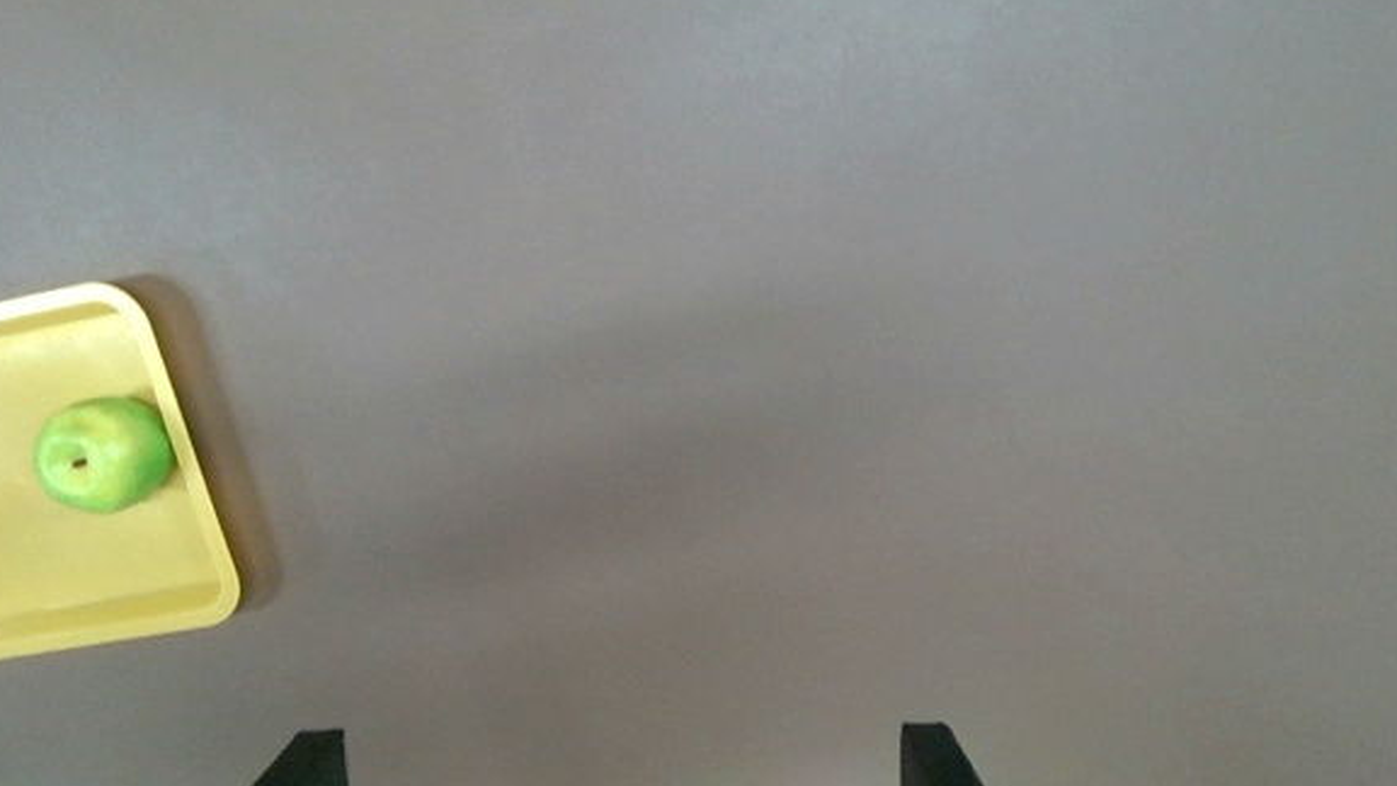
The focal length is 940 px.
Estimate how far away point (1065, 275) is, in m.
0.603
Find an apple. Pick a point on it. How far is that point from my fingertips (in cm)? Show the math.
Where the fingertips would meet: at (625, 743), depth ≈ 16.4 cm
Apple: at (103, 452), depth ≈ 63.1 cm
Ahead = object depth − fingertip depth = 63.1 − 16.4 = 46.7 cm
Right of the fingertips ≈ -38.5 cm
Down from the fingertips ≈ -2.5 cm
Total distance = √(ahead² + right² + down²) = √(46.7² + (-38.5)² + (-2.5)²) = 60.6 cm
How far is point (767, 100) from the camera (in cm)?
59.1
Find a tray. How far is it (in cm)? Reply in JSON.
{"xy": [15, 573], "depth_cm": 73.9}
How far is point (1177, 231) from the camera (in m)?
0.589
